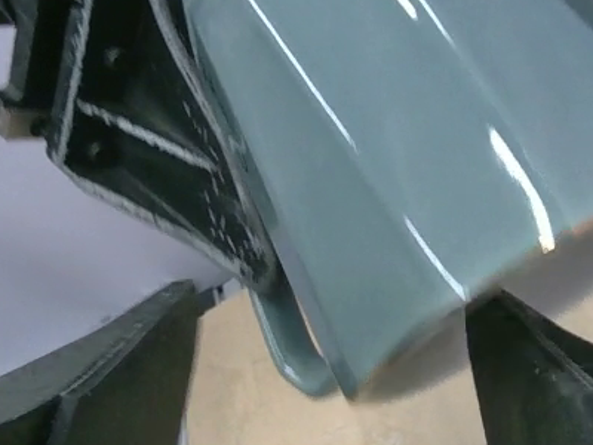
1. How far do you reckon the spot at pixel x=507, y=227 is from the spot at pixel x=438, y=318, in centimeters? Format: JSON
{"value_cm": 1.8}
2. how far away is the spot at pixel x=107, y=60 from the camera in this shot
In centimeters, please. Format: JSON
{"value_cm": 18.6}
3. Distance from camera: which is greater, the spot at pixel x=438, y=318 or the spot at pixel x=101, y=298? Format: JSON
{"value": "spot at pixel x=101, y=298"}
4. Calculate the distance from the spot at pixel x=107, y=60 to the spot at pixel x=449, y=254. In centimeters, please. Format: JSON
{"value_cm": 12.9}
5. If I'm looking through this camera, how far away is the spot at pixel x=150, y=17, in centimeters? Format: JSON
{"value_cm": 18.5}
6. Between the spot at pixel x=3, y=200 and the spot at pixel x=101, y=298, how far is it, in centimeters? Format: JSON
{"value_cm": 15.8}
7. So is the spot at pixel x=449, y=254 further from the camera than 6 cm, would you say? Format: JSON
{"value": true}
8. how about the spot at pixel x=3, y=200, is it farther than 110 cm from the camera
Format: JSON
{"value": false}
